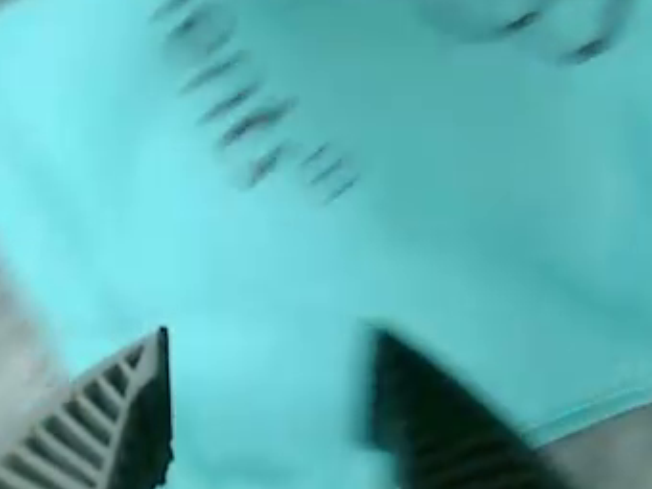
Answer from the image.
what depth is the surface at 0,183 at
~198 millimetres

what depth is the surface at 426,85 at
~196 millimetres

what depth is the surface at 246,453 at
~208 millimetres

